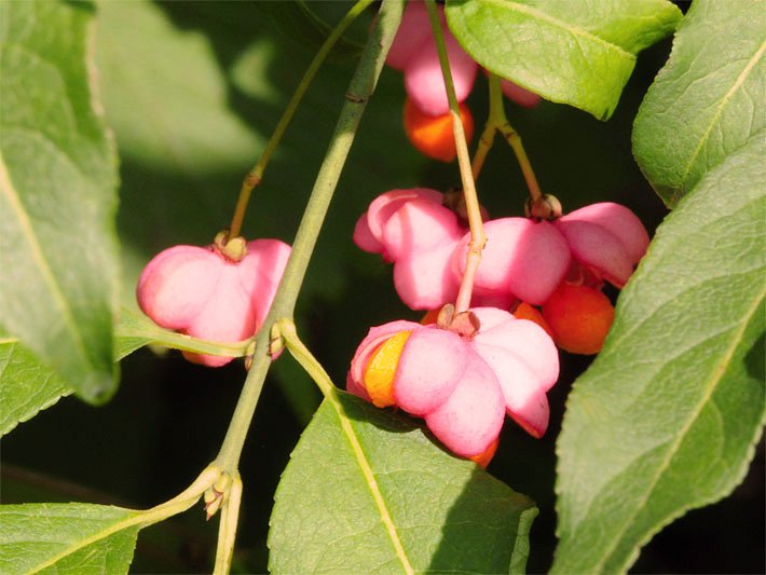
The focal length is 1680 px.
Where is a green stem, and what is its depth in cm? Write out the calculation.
Location: (511, 138)
Edges: (489, 74), (538, 201)
Span in the image = √((538 − 489)² + (201 − 74)²) = 136 px
Physical span ≈ 1.2 cm
Depth = focal length × physical span / span in the image = 1680 × 1.2 / 136 = 14.8 cm
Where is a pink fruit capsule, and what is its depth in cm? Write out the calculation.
Location: (211, 291)
Edges: (139, 306), (281, 277)
Span in the image = √((281 − 139)² + (306 − 277)²) = 145 px
Physical span ≈ 1.3 cm
Depth = focal length × physical span / span in the image = 1680 × 1.3 / 145 = 15.1 cm
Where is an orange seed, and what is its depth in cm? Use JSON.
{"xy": [384, 370], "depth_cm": 13.0}
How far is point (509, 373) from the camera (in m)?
0.13
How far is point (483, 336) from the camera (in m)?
0.13
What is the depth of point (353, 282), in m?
0.19
